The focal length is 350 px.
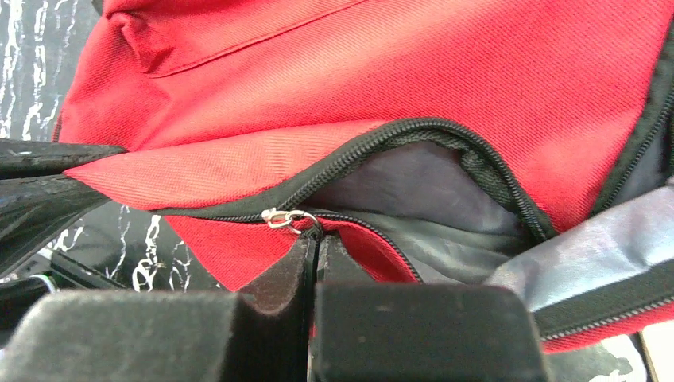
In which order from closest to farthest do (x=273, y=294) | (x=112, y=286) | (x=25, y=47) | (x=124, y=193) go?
1. (x=273, y=294)
2. (x=124, y=193)
3. (x=112, y=286)
4. (x=25, y=47)

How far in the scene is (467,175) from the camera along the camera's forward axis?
0.151 meters

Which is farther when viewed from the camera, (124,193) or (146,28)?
(146,28)

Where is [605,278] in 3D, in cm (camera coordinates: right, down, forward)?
(8.4, 2.6, 10.7)

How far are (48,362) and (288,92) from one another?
0.147 metres

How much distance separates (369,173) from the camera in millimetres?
153

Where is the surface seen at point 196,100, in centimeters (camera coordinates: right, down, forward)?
(-7.8, -5.2, 18.9)

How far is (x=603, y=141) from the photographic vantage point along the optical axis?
0.466ft

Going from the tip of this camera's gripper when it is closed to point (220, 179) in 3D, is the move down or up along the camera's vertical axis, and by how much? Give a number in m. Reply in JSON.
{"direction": "up", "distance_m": 0.023}

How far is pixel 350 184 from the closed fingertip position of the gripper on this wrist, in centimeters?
2.7

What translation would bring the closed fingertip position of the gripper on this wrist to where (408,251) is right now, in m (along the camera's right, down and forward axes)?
(0.041, 0.008, 0.010)

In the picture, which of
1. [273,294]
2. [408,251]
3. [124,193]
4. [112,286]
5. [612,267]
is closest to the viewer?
[273,294]

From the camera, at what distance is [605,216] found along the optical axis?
126mm

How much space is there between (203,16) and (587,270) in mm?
217

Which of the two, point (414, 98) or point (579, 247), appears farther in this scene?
point (414, 98)

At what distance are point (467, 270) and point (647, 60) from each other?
11.0cm

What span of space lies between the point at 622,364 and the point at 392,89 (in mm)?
183

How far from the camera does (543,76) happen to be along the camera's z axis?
0.142 m

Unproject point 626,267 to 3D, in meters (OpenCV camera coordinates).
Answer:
(0.090, 0.023, 0.106)

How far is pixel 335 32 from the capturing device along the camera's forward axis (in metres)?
0.164

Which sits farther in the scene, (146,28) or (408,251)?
(146,28)

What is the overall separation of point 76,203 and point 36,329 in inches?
5.85

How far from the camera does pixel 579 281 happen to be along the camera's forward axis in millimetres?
111

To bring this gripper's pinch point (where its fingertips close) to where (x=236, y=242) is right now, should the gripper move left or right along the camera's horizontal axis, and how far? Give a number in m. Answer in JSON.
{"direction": "left", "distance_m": 0.039}

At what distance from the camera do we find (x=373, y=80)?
5.97 inches

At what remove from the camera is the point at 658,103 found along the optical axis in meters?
0.138
